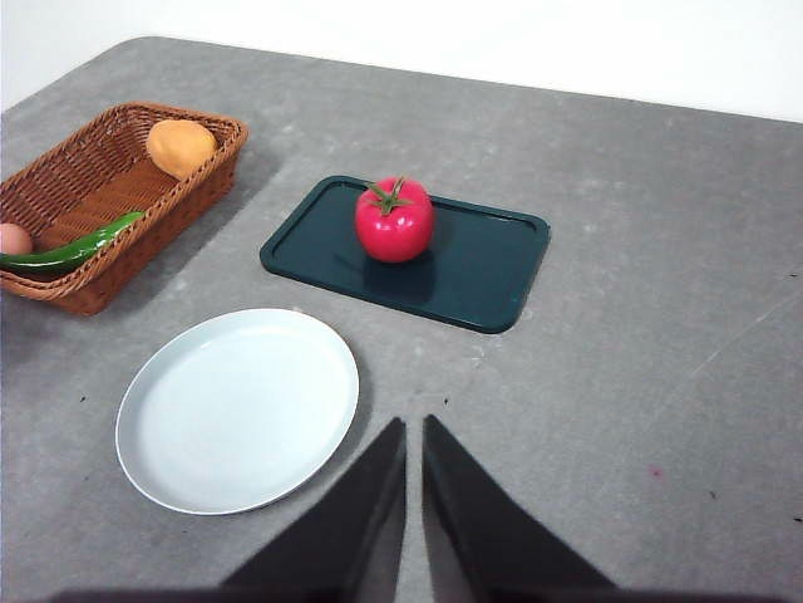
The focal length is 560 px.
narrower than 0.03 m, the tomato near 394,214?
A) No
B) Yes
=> A
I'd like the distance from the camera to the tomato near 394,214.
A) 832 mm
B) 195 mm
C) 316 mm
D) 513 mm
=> D
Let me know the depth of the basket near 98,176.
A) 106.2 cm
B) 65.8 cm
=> B
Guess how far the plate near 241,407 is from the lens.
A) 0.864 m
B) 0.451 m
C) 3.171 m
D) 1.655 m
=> B
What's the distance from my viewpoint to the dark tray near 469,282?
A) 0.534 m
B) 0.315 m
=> A
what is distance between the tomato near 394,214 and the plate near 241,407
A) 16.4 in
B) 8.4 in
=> B
